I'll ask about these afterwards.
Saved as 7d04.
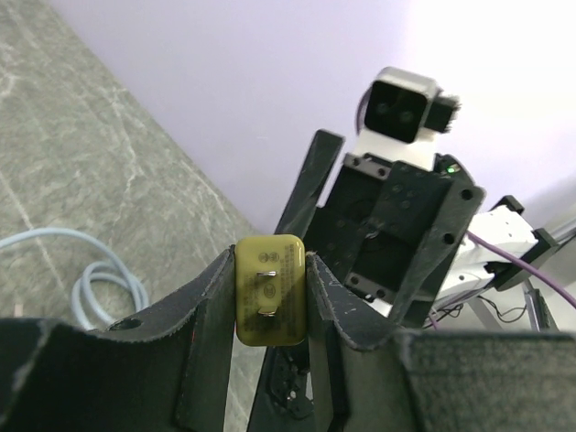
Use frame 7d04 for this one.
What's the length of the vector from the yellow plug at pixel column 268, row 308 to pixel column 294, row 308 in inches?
0.4 inches
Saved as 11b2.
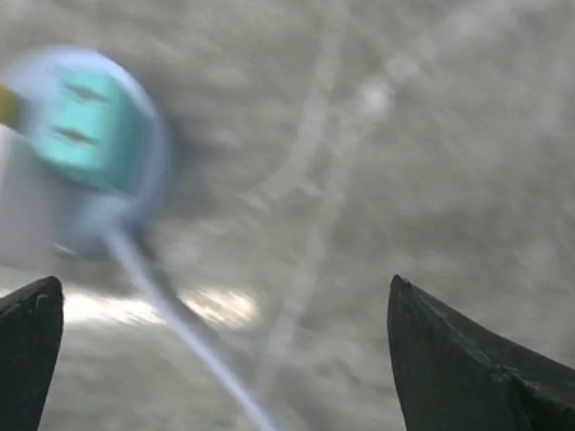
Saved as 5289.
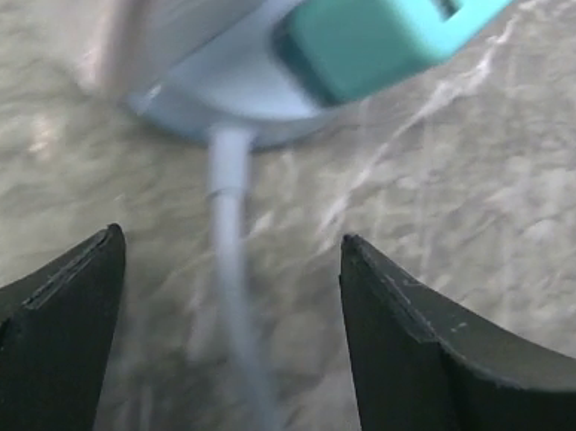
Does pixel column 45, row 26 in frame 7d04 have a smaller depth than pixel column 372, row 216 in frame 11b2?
no
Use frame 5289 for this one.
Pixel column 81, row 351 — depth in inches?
4.5 inches
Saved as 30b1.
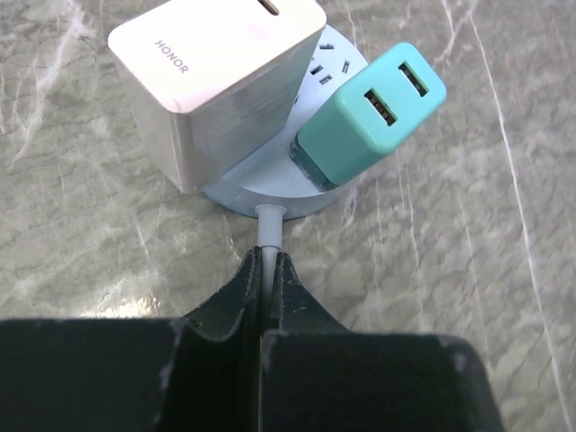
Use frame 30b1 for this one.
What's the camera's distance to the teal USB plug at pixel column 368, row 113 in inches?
4.2 inches
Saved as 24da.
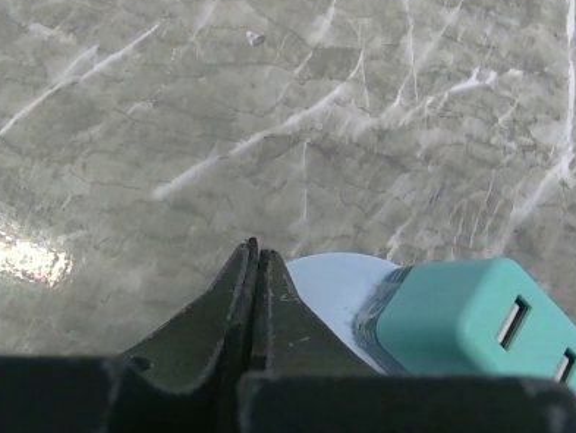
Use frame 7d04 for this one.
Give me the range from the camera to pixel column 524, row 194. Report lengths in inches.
28.6 inches
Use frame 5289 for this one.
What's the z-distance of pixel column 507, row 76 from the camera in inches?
8.7 inches
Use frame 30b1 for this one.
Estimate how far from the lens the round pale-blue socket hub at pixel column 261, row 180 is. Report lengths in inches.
5.6 inches
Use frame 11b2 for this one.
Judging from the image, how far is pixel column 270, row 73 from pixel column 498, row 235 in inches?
5.5 inches
